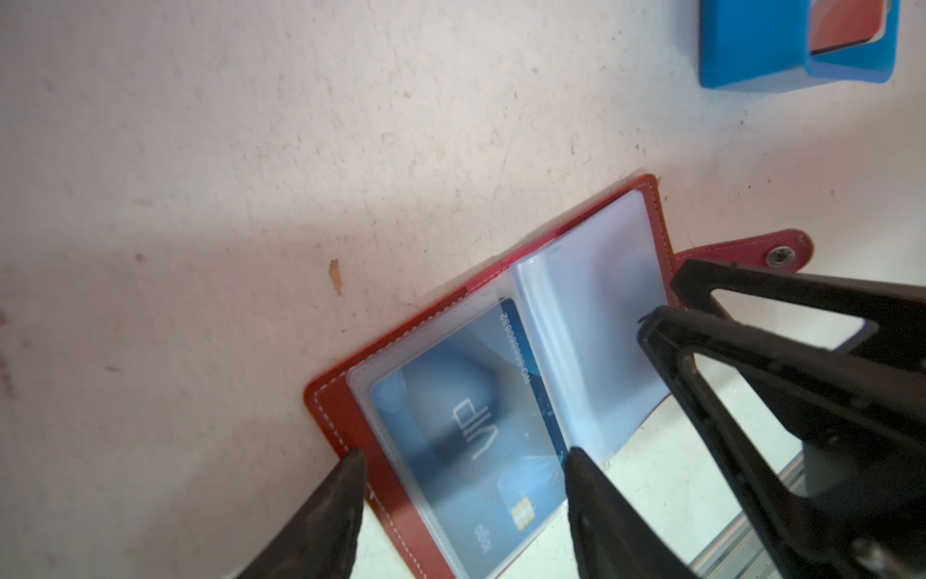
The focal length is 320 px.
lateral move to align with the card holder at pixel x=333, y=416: Left: 0.04 metres
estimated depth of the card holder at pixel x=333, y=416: 0.10 metres
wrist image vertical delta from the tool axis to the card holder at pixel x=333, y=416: Up: 0.01 metres
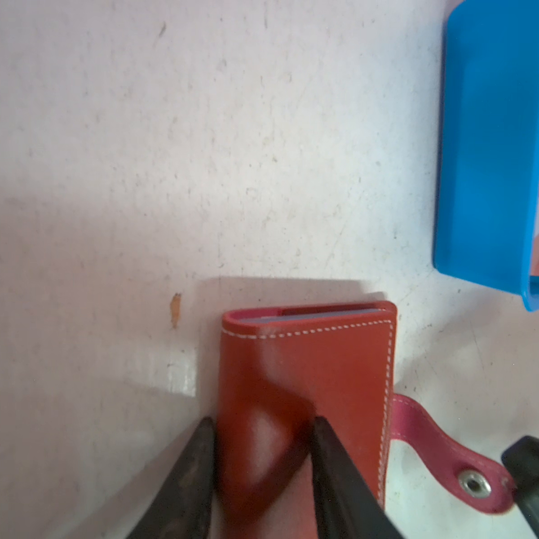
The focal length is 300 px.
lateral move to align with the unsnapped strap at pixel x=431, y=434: Right: 0.07 metres
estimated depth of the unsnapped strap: 0.12 metres
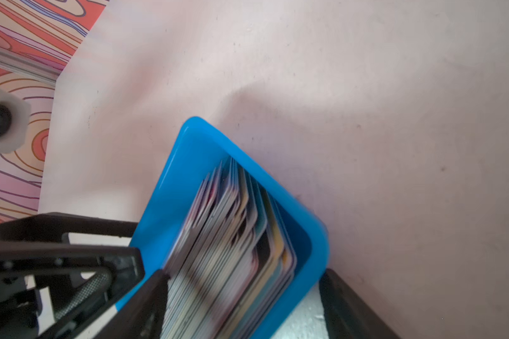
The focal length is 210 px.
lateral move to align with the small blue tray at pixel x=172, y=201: Left: 0.04 metres
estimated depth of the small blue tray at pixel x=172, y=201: 0.15 metres
